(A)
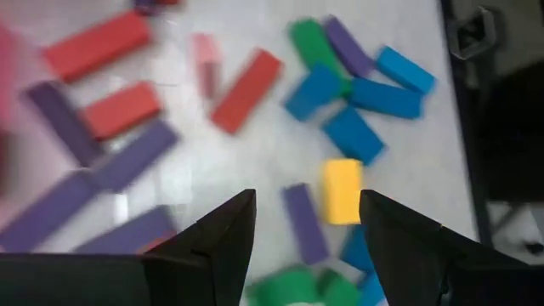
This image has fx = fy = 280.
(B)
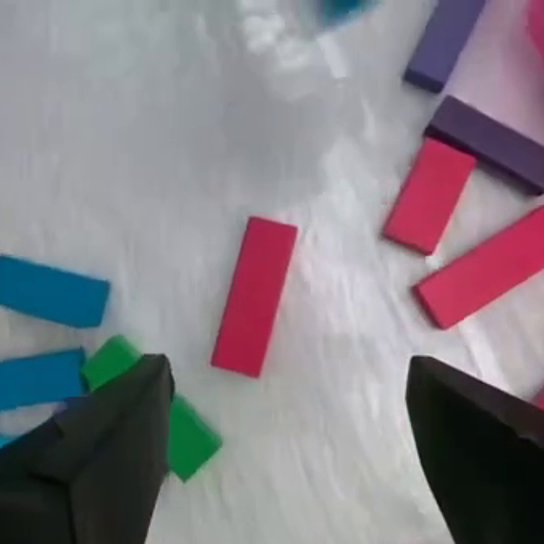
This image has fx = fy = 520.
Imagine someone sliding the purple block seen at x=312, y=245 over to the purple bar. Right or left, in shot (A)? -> Left
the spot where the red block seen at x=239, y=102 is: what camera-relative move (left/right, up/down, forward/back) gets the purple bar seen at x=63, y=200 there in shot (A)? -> Right by 13.6 centimetres, up by 8.7 centimetres and forward by 4.5 centimetres
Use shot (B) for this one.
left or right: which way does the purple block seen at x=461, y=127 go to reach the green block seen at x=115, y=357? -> Left
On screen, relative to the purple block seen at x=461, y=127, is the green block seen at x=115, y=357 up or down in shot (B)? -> Down
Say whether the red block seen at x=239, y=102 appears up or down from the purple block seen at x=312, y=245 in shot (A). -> Up
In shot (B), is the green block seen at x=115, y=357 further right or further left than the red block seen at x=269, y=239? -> Left
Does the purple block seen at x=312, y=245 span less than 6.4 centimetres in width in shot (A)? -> Yes
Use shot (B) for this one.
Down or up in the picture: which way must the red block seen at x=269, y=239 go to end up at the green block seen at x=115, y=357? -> Down
